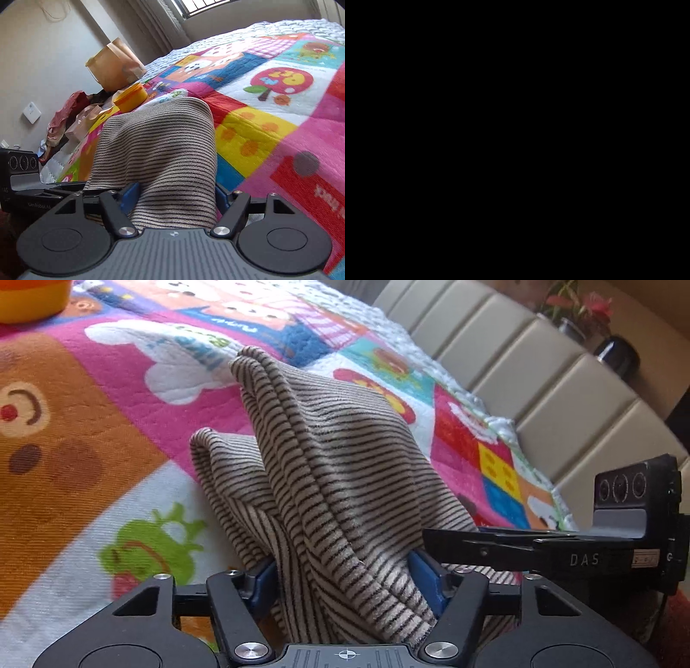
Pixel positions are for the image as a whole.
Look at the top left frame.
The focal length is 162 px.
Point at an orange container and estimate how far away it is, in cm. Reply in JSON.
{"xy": [131, 98], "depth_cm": 50.8}
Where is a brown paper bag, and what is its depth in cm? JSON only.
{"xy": [114, 62], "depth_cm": 89.3}
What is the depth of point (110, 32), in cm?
142.0
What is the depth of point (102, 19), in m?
1.314
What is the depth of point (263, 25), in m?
0.658
